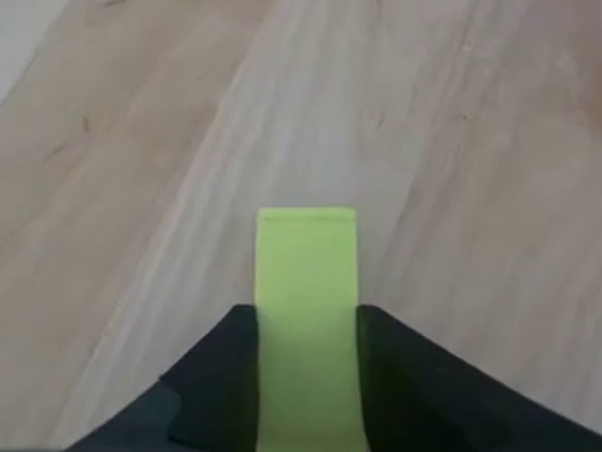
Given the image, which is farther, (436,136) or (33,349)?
(436,136)

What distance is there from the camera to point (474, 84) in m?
0.136

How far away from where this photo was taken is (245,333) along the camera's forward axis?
0.092 m

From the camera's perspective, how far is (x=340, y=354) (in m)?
0.107

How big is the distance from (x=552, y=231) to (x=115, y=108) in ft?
0.322

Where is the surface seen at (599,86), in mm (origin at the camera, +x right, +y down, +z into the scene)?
(67, -32, 137)

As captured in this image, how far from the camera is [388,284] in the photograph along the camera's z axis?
0.382 feet

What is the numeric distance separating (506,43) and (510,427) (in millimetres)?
104

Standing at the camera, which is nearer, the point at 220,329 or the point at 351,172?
the point at 220,329

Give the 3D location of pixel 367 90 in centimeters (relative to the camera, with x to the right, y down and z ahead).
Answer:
(1.5, -3.1, 13.4)

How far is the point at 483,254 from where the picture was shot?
120 mm

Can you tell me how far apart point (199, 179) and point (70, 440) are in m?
0.057

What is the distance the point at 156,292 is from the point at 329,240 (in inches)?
1.41

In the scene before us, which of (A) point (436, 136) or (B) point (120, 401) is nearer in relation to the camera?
(B) point (120, 401)

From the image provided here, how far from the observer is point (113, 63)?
0.440 feet

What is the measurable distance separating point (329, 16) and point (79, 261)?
82 mm

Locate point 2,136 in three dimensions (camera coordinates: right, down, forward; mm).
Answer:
(-67, -20, 125)

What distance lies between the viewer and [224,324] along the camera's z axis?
0.317ft

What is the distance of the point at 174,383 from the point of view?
7.3 cm

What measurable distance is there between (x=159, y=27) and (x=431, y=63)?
0.214ft

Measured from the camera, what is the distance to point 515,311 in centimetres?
11.6
